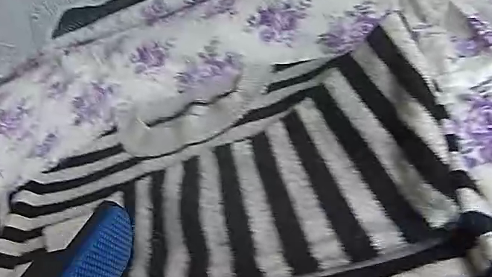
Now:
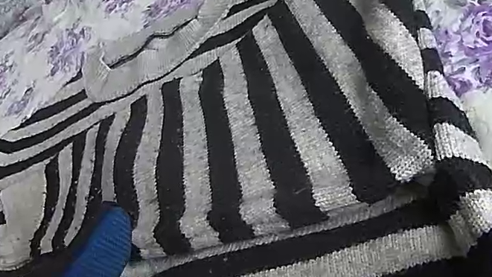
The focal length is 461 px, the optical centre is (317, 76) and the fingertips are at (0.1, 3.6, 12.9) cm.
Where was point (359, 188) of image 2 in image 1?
[404, 233]
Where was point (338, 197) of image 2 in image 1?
[387, 240]
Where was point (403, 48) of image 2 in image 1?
[431, 134]
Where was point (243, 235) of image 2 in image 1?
[311, 269]
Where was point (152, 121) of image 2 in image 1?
[210, 178]
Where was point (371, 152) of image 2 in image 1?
[410, 208]
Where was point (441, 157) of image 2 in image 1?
[464, 211]
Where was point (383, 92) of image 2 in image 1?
[417, 165]
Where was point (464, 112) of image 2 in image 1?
[474, 181]
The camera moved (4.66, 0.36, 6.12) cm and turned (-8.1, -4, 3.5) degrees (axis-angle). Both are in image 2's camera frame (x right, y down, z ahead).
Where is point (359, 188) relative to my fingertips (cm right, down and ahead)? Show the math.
Same point in image 1: (404, 233)
Lens distortion: too large to triangulate
Depth ≈ 16.0 cm
Right of the camera = (x - centre x) · depth / focal length = (359 - 317) · 16.0 / 461 = 1.5 cm
Down from the camera = (y - centre y) · depth / focal length = (188 - 76) · 16.0 / 461 = 3.9 cm
From the fingertips = (right, down, depth) - fingertips = (1.5, 3.9, 16.0) - (0.1, 3.6, 12.9) = (1.4, 0.3, 3.1) cm
Between the fingers? no
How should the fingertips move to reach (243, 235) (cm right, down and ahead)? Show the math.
Same point in image 1: (311, 269)
Lens distortion: noticeable, but triangulation still works here
Corrected for the turn = (311, 269) rotated by (8.1, 4, -3.5) degrees = (352, 196)
Disparity in x = 352 - 243 = 109 px
Pixels from centre = 352 - 317 = 35 px
Depth = (focal length · move right - pixels from centre · move ahead) / disparity = (461 · 4.66 - 35 · 6.12) / 109 = (2148.26 - 214.2) / 109 = 1934.06 / 109 = 17.7 cm
Right of the camera ≈ -3.0 cm
Down from the camera ≈ 6.5 cm
From the fingertips = (right, down, depth) - fingertips = (-3.0, 6.5, 17.7) - (0.1, 3.6, 12.9) = (-3.1, 2.9, 4.8) cm
Between the fingers? no
